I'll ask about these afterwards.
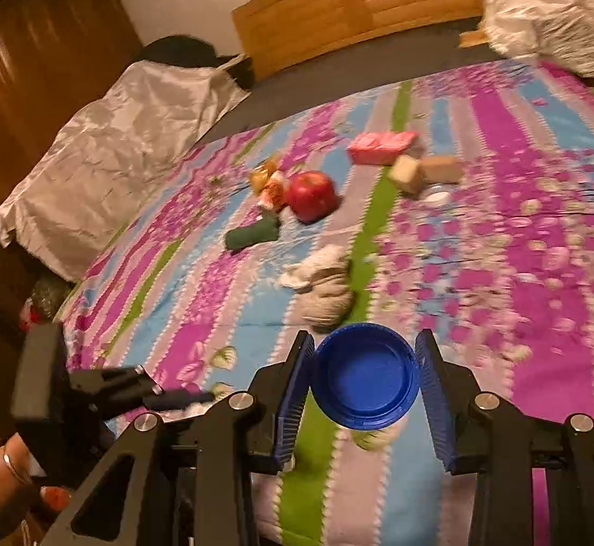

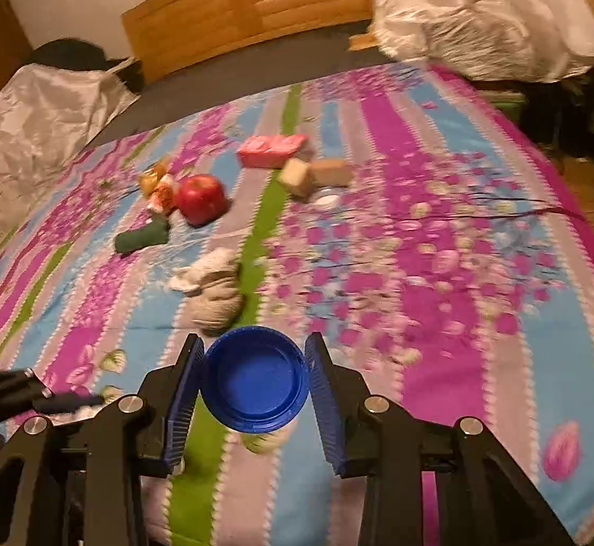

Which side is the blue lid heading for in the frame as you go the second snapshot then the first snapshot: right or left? right
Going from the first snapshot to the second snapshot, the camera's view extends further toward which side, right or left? right
